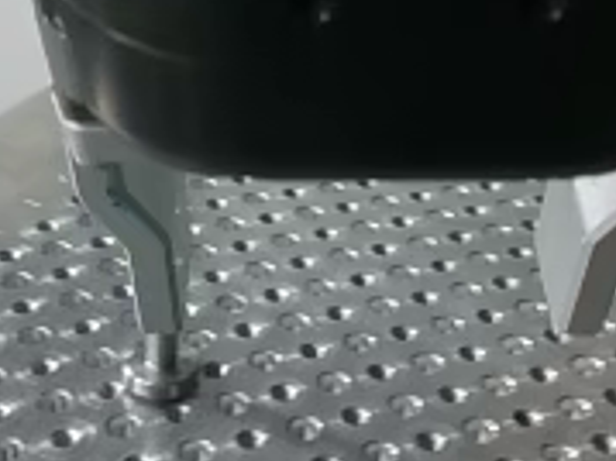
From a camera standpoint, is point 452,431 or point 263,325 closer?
point 452,431

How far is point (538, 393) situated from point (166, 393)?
3.91 inches

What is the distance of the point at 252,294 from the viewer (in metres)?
0.311

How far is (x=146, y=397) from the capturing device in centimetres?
26.6

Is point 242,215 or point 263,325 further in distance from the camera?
point 242,215

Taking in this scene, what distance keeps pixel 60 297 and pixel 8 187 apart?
0.069 meters

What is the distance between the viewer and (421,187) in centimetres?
37.4

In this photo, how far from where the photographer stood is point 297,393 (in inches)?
10.88

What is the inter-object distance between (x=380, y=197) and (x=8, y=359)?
0.481 ft

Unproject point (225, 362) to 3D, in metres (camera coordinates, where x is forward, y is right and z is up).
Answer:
(0.283, -0.022, -0.036)

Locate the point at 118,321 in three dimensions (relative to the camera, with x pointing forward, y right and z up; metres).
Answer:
(0.293, -0.053, -0.026)

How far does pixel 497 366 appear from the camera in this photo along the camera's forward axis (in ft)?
0.951

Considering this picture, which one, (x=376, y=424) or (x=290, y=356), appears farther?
(x=290, y=356)

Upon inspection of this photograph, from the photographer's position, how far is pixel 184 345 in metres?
0.287

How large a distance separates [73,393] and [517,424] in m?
0.115

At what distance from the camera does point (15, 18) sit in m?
1.484

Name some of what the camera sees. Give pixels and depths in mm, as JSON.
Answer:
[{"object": "small round stud", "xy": [163, 376], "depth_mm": 267}]

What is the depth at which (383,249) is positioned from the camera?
34.0 cm
